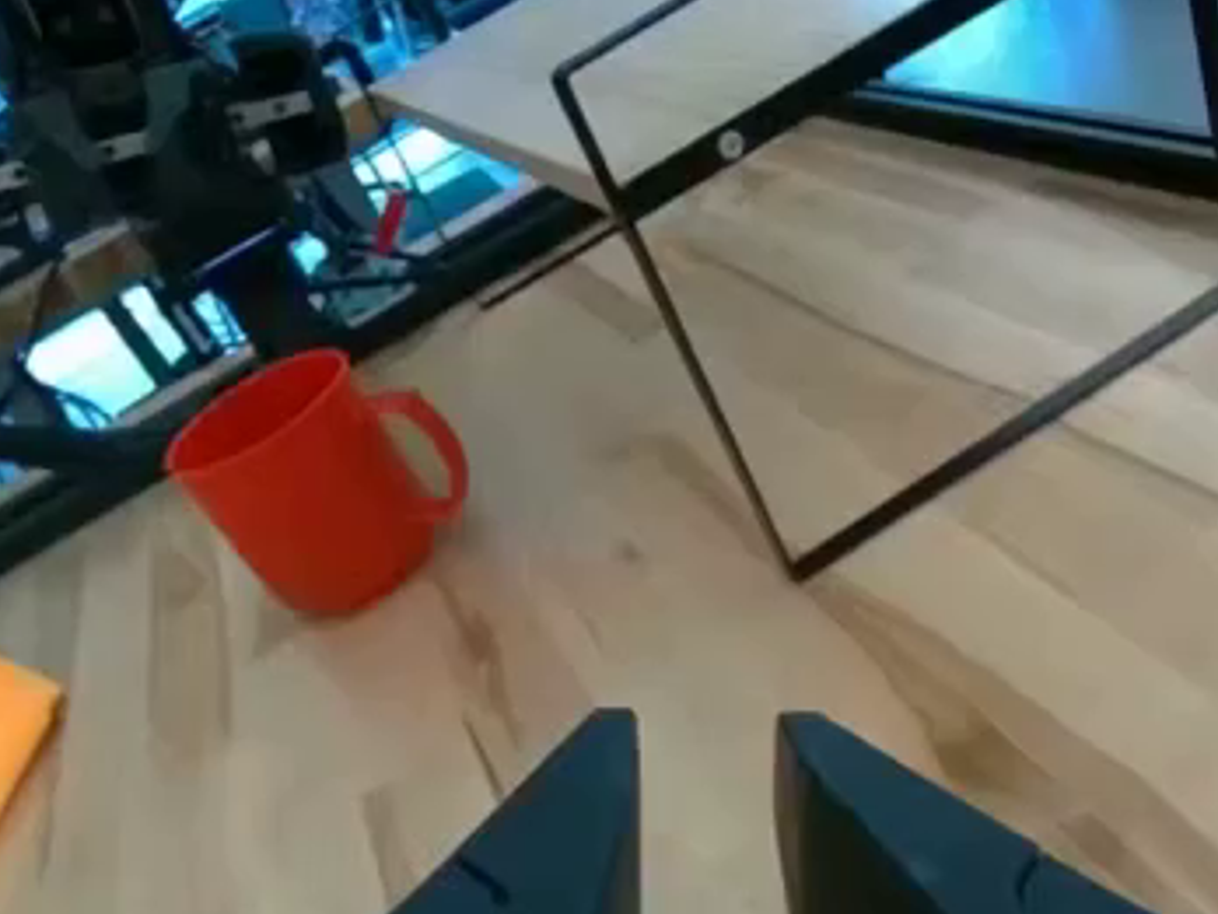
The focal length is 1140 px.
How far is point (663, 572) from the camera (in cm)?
42.7
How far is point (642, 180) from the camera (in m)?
0.31
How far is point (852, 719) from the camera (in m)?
0.33
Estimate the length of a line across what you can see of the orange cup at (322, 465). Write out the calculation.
Physical size ≈ 11.4 cm
Endpoints: (250, 379), (410, 569)
Size in pixels = √((410 − 250)² + (569 − 379)²) = 248 px
